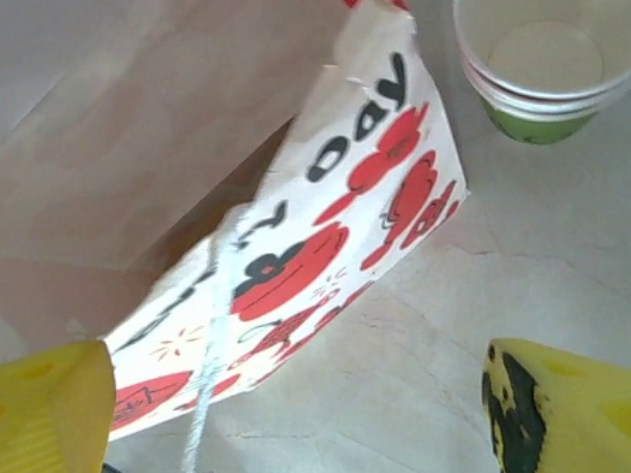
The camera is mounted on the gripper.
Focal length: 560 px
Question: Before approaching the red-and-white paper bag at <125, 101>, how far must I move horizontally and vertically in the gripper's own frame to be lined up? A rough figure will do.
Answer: left: 0.08 m, down: 0.02 m

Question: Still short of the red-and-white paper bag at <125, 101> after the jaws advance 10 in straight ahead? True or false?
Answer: false

